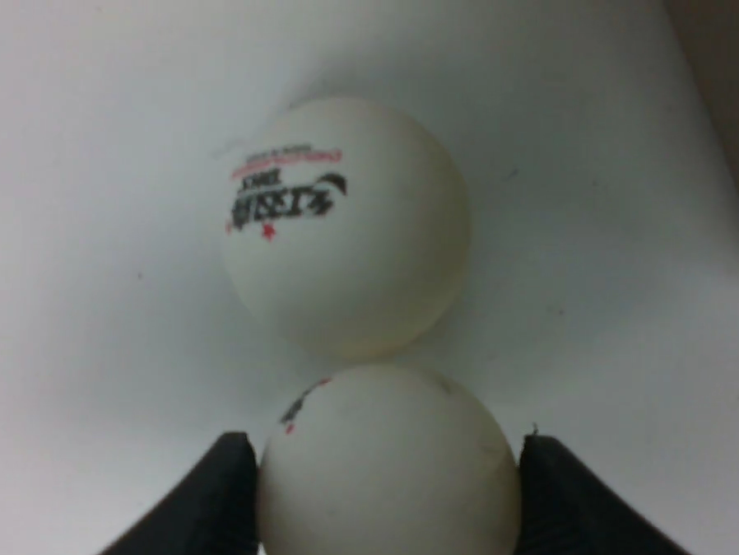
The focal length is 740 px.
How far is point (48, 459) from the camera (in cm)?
14.0
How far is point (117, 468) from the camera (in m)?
0.140
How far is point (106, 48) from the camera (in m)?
0.138
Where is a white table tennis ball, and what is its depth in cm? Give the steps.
Location: (388, 472)
Edges: (259, 479), (518, 479)
Size in pixels = 518 - 259 = 259 px
True size ≈ 3.7 cm
Distance from the camera = focal length · true size / size in pixels = 740 · 3.7 / 259 = 10.6 cm
